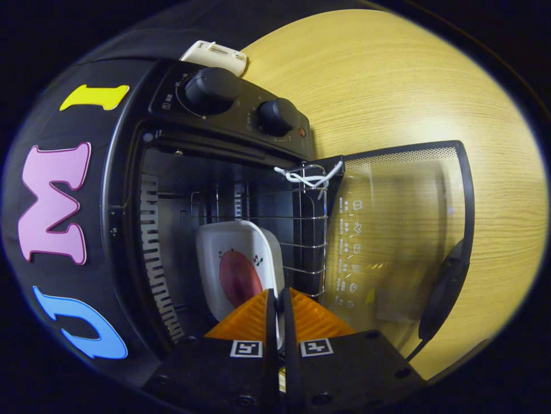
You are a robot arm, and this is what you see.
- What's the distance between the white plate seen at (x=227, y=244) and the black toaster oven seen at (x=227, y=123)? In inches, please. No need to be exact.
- 6 inches.
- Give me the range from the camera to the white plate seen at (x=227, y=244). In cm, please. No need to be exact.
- 19 centimetres.
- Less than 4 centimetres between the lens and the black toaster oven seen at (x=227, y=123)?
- No.
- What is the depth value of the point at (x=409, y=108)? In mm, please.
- 133 millimetres.
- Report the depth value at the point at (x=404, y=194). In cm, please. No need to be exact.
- 15 centimetres.
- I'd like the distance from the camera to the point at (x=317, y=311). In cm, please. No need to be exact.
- 10 centimetres.
